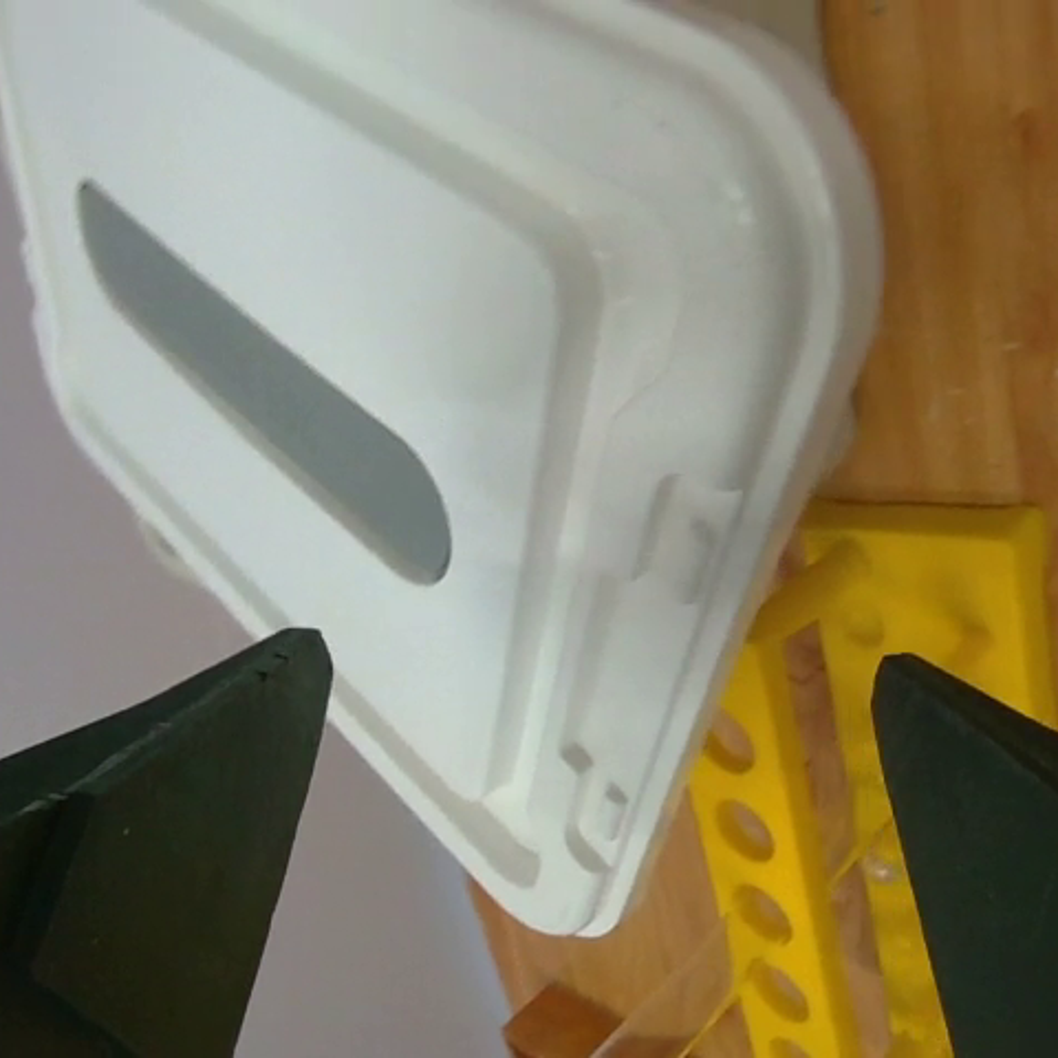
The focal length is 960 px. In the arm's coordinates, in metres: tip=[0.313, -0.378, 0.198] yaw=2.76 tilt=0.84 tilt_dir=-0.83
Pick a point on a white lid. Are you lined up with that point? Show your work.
White lid: at (450, 241)
Where the gripper would land if it went straight down: (675, 610)
Gap right in the picture ~ -0.050 m
Gap up in the picture ~ 0.053 m
Picture right, in the arm's axes = (cos(yaw), sin(yaw)) = (cos(2.76), sin(2.76)) = (-0.928, 0.372)
Picture up, in the arm's axes = (-sin(yaw), cos(yaw)) = (-0.372, -0.928)
Move = gap right * picture right + gap up * picture up = -0.050 * (-0.928, 0.372) + 0.053 * (-0.372, -0.928) = (0.027, -0.068) m
Goal = tip + move = (0.313, -0.378) + (0.027, -0.068) = (0.340, -0.446) m
Distance to move = sqrt(0.027**2 + (-0.068)**2) = 0.073 m
Lined up (within 0.02 m)? 0.073 >= 0.02, so no
